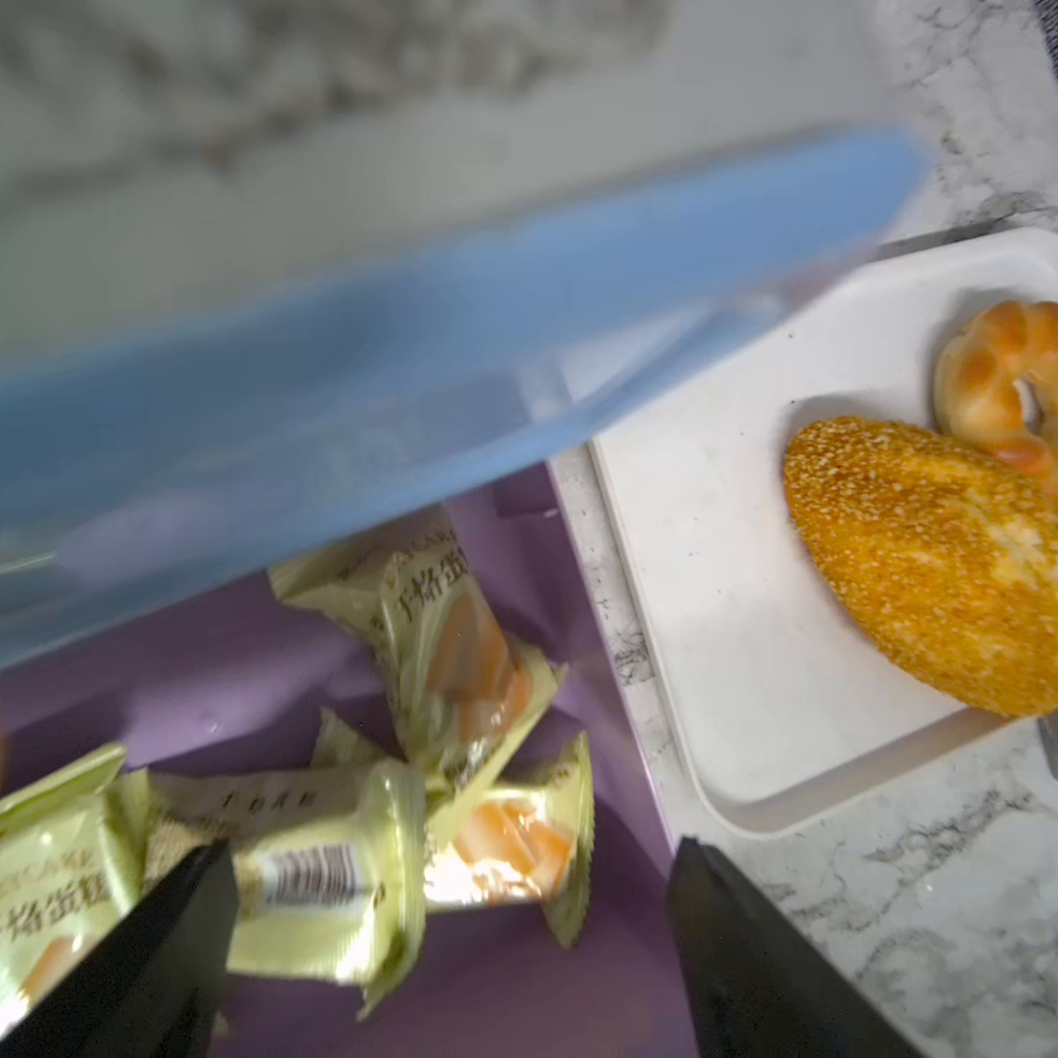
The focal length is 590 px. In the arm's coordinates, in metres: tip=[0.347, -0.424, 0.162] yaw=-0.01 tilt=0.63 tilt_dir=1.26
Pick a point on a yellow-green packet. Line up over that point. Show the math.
Yellow-green packet: pixel (40, 879)
Where the gripper would land: (415, 817)
Offset right in the image ≈ -0.080 m
Offset up in the image ≈ -0.015 m
Image right, in the arm's axes = (cos(yaw), sin(yaw)) = (cos(-0.01), sin(-0.01)) = (1.000, -0.010)
Image up, in the arm's axes = (-sin(yaw), cos(yaw)) = (0.010, 1.000)
Move = offset right · image right + offset up · image up = -0.080 · (1.000, -0.010) + (-0.015) · (0.010, 1.000) = (-0.080, -0.014) m
New position = tip + move = (0.347, -0.424) + (-0.080, -0.014) = (0.267, -0.438) m
Length of the move = √((-0.080)² + (-0.014)²) = 0.081 m
Lined up already (within 0.02 m)? 0.081 ≥ 0.02, so no
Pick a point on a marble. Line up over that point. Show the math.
Marble: pixel (1033, 916)
Where the gripper would land: (415, 817)
Offset right in the image ≈ 0.322 m
Offset up in the image ≈ -0.096 m
Image right, in the arm's axes = (cos(yaw), sin(yaw)) = (cos(-0.01), sin(-0.01)) = (1.000, -0.010)
Image up, in the arm's axes = (-sin(yaw), cos(yaw)) = (0.010, 1.000)
Move = offset right · image right + offset up · image up = 0.322 · (1.000, -0.010) + (-0.096) · (0.010, 1.000) = (0.321, -0.099) m
New position = tip + move = (0.347, -0.424) + (0.321, -0.099) = (0.668, -0.523) m
Length of the move = √(0.321² + (-0.099)²) = 0.336 m
Lined up already (within 0.02 m)? 0.336 ≥ 0.02, so no
